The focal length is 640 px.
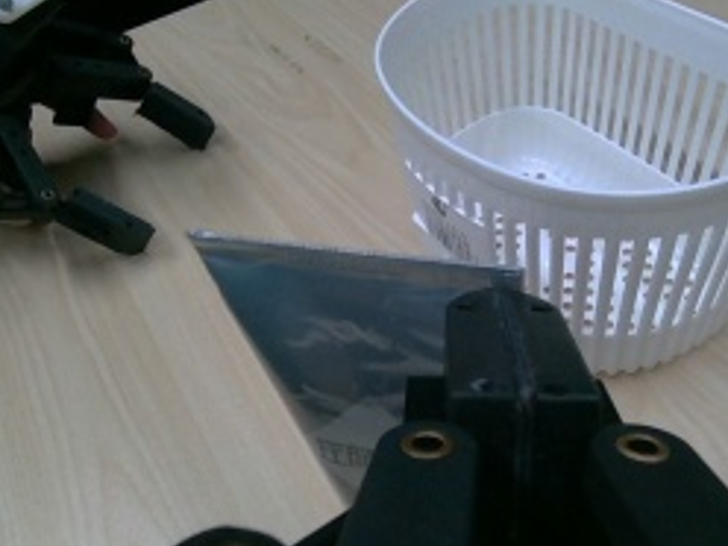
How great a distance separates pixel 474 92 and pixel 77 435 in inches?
9.05

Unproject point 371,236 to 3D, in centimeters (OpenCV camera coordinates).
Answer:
(0.5, -1.8, 31.9)

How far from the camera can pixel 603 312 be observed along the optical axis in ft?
0.675

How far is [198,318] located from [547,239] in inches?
6.60

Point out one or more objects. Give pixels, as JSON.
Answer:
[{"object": "dark foil pouch", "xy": [327, 330]}]

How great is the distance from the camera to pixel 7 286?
1.124 ft

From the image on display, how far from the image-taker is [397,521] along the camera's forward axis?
0.059 meters

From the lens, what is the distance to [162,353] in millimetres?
294

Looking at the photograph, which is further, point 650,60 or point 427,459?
point 650,60

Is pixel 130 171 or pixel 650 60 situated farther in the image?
pixel 130 171

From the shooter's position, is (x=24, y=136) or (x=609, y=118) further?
(x=24, y=136)

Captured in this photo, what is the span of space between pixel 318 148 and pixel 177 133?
0.272 ft

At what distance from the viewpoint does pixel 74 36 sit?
1.165 ft

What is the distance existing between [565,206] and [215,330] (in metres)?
0.179

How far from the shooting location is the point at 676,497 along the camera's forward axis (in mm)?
60

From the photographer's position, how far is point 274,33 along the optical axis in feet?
1.567

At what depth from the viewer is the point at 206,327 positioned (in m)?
0.299

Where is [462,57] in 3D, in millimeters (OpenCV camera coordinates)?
(45, -97, 287)
